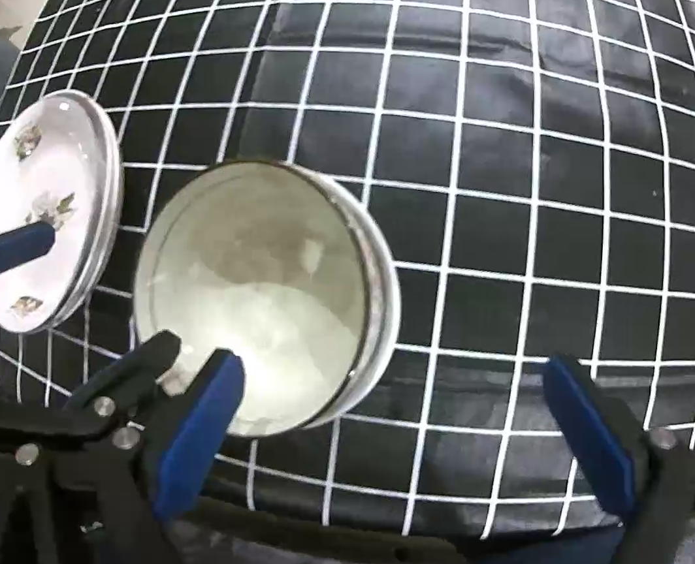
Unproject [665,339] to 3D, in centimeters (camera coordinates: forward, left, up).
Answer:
(18.3, -18.8, -4.0)

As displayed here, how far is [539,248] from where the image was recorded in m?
0.200

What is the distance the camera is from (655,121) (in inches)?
7.39

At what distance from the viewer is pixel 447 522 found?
199 millimetres

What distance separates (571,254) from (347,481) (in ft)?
0.592

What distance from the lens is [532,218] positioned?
7.92 inches

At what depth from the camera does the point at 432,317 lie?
0.208 m

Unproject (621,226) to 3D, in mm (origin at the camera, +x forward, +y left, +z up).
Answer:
(192, -159, 30)

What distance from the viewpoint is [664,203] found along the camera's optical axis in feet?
0.611

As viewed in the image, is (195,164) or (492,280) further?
(195,164)

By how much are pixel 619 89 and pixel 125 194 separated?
342mm

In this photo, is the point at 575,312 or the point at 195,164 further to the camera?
the point at 195,164

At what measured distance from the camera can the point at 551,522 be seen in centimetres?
18.9

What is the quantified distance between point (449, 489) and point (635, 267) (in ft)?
0.551

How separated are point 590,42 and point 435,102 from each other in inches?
4.93

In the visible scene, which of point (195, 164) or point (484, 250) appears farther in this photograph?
point (195, 164)

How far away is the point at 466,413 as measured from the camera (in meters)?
0.202

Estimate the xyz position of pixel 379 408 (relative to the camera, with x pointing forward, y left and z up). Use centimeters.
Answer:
(21.0, -1.6, -6.9)

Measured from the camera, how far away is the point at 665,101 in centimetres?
18.6

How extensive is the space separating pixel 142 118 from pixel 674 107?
378 millimetres

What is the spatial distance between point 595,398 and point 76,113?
32.5cm
